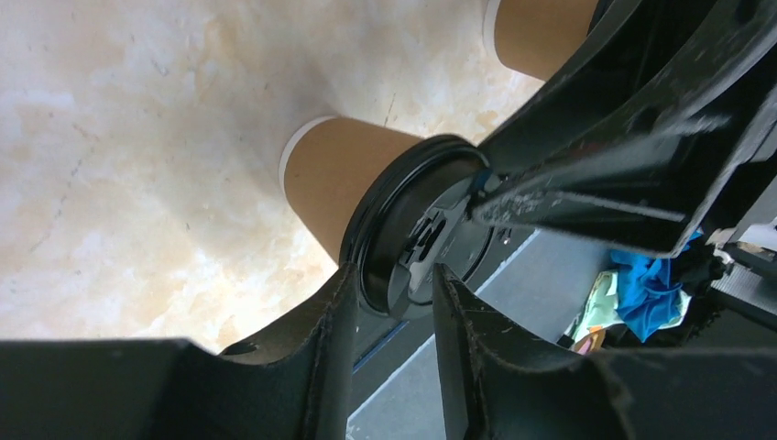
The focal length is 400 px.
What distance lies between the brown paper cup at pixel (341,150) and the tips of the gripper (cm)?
approx. 6.6 cm
